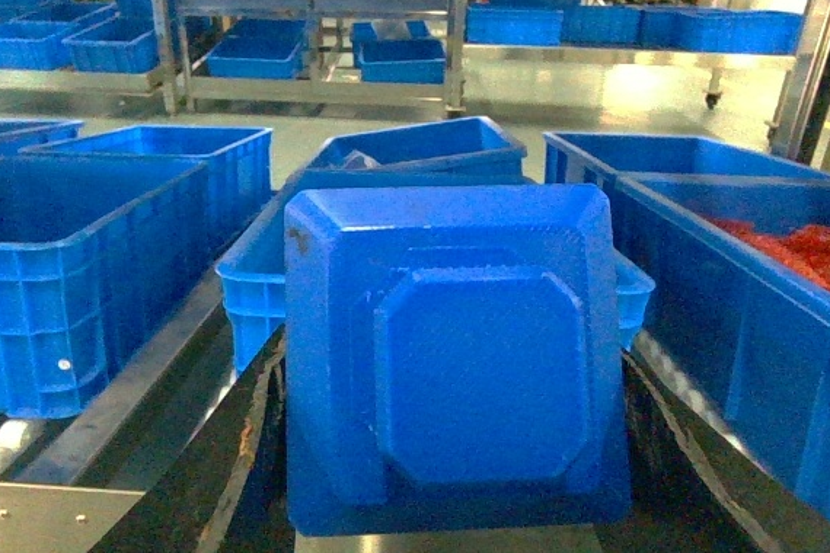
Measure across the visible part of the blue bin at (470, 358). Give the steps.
Physical size ≈ 4.0 cm
Endpoints: (287, 364), (617, 354)
Size in pixels = √((617 - 287)² + (364 - 354)²) = 330 px
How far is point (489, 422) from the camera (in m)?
0.067
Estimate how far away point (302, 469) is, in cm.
6.9
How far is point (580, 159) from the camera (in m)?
0.988
